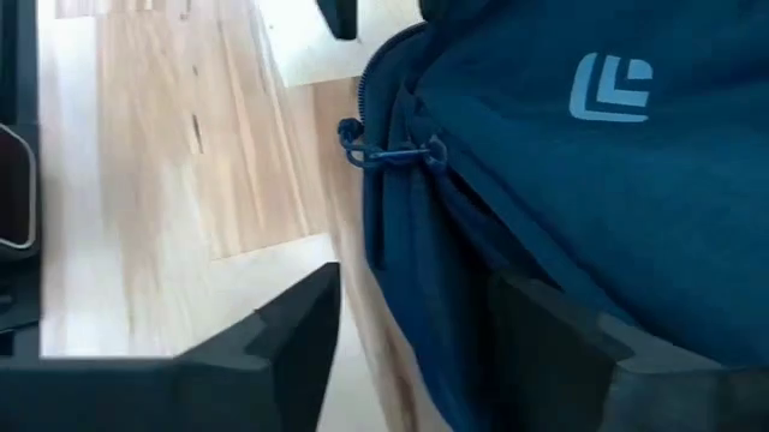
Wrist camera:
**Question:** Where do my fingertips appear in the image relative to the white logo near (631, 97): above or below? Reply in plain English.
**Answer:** The fingertips appear below the white logo near (631, 97) in the image.

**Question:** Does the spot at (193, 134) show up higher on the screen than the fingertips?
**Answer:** Yes.

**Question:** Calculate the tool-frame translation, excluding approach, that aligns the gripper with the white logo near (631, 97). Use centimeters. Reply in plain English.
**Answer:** The offset is 6.6 cm to the right and 4.8 cm up.

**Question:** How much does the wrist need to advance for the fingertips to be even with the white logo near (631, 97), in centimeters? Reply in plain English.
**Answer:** About 3.0 cm, forward only.

